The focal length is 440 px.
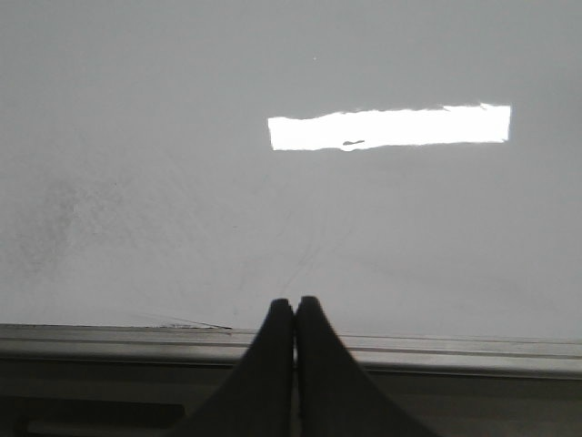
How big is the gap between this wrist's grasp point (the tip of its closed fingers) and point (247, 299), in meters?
0.183

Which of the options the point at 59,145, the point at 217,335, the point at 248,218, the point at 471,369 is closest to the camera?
the point at 471,369

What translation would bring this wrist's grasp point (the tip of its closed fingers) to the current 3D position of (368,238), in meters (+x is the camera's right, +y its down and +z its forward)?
(0.048, -0.012, 0.177)

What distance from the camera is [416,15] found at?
0.337 metres

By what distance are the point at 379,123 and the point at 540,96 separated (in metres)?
0.107

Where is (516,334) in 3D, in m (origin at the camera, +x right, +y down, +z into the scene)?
(0.130, 0.074, 0.263)

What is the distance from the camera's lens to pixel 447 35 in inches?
12.95

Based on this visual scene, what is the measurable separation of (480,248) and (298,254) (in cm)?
11.5

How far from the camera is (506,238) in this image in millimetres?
280

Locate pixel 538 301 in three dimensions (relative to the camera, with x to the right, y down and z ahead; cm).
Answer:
(14.5, 5.5, 26.6)

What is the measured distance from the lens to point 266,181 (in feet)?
1.047

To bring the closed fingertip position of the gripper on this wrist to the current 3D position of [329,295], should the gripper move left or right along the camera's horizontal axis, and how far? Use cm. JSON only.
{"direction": "right", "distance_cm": 2.2}

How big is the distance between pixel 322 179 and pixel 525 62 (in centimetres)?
16.3

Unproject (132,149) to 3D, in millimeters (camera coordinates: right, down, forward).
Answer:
(-126, -46, 346)

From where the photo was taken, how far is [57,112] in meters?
0.367

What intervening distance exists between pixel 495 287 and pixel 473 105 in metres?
0.125

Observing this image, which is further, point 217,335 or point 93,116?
point 93,116

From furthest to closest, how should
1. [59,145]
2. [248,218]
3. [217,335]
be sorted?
[59,145] > [248,218] > [217,335]

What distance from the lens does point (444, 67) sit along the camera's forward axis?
322mm

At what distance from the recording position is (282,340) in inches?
3.52

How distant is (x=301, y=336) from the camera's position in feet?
0.298

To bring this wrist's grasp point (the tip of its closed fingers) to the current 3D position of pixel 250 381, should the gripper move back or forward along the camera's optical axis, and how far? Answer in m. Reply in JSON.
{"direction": "back", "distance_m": 0.042}

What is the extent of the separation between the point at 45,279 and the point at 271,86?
218mm

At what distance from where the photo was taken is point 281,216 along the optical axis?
0.309 metres

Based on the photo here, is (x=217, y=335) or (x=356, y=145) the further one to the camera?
(x=356, y=145)

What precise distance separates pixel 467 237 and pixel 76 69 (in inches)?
13.16

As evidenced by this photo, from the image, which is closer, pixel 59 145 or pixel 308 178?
pixel 308 178
